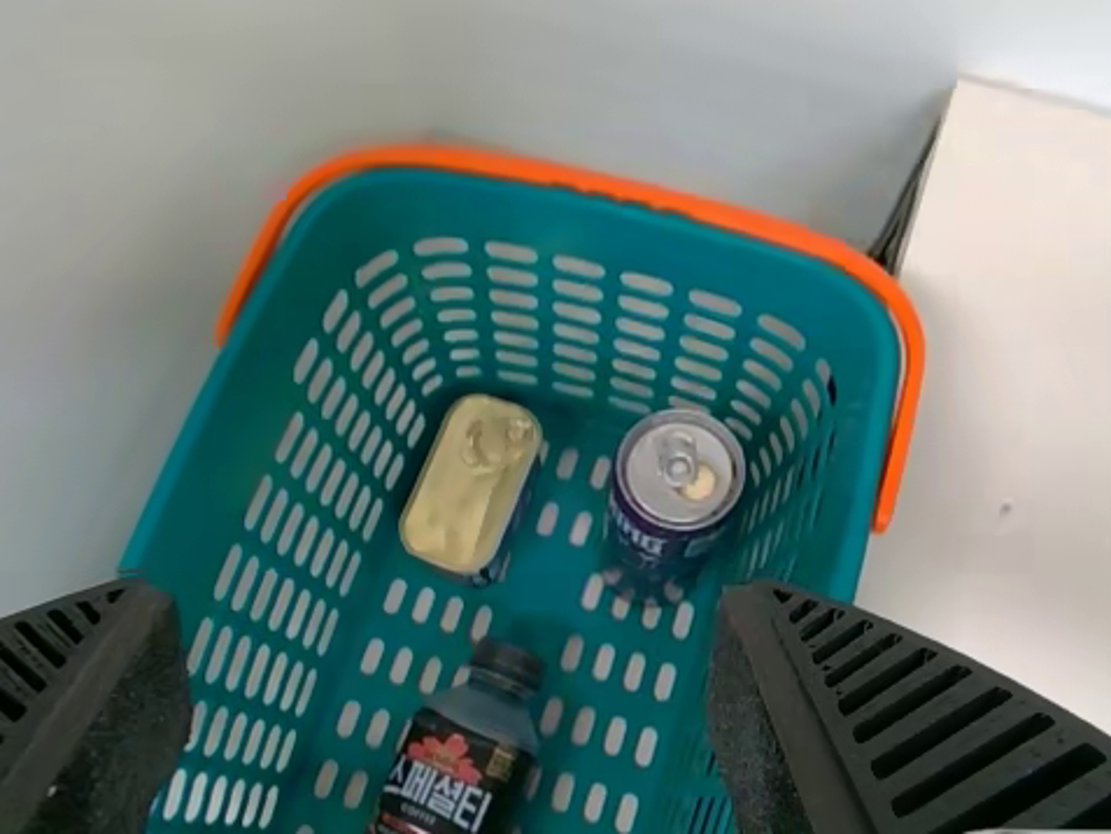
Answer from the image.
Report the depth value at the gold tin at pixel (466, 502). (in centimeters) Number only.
50.1
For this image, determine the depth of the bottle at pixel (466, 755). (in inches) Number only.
17.4
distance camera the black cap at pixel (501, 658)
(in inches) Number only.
18.4
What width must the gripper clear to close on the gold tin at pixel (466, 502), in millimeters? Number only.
58
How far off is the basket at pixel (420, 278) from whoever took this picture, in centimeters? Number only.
46.8
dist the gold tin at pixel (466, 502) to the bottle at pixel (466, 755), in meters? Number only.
0.138
